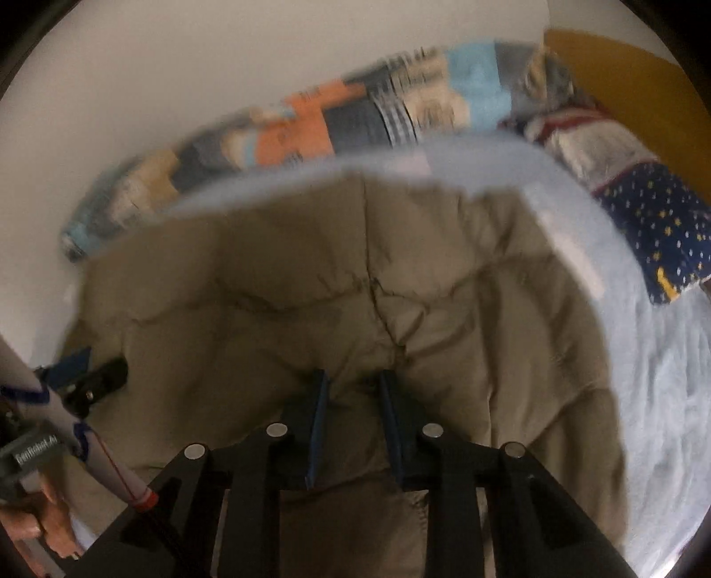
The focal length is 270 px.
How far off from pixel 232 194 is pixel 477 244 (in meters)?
0.548

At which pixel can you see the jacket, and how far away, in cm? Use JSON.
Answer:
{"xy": [311, 267], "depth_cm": 14.7}

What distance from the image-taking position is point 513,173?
393 mm

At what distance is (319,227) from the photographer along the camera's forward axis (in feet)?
0.525

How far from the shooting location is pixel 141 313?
0.149 meters

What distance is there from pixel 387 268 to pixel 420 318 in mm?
32

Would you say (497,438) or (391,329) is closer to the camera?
(497,438)

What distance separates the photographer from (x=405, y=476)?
0.205 feet

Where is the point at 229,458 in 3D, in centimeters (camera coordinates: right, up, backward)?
(-3.5, -4.4, -6.4)

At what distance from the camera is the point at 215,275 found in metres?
0.158

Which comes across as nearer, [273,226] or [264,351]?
[264,351]

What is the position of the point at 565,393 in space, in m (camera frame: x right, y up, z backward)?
(0.107, -0.043, -0.097)

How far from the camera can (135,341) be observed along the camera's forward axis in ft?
0.468

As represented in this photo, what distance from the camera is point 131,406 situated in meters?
0.117

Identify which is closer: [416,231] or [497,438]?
[497,438]

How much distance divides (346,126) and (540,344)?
54.1 centimetres

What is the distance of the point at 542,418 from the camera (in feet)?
0.313

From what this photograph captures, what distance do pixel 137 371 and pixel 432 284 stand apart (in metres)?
0.187
